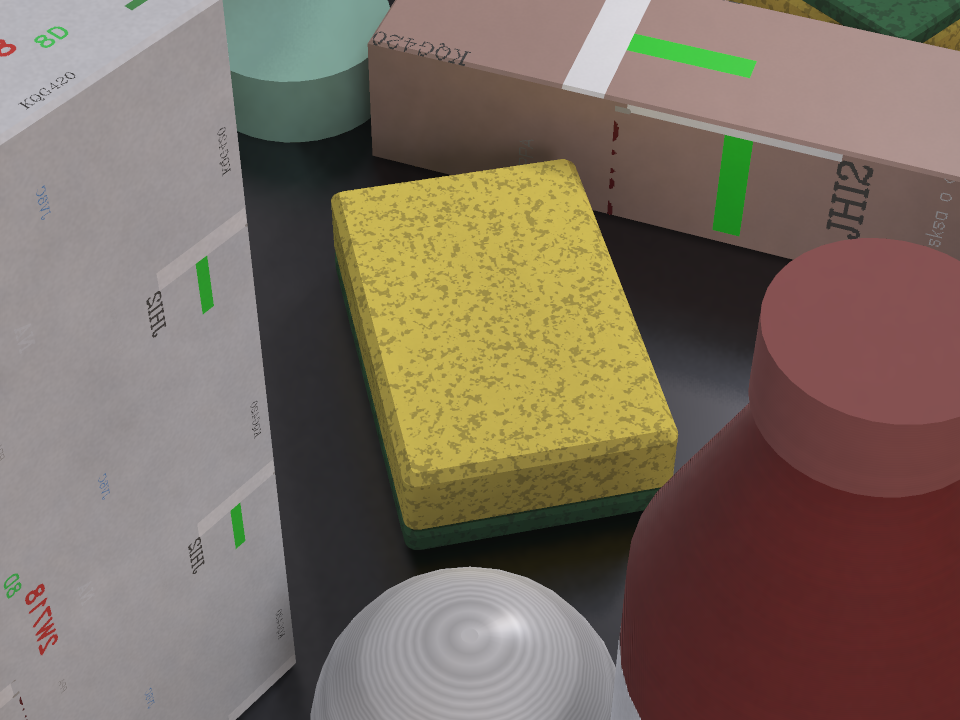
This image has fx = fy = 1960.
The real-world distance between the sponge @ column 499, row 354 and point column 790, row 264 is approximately 19 cm.
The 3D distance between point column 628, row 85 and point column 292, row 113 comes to 9 cm.
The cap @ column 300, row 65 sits 49 cm from the camera.
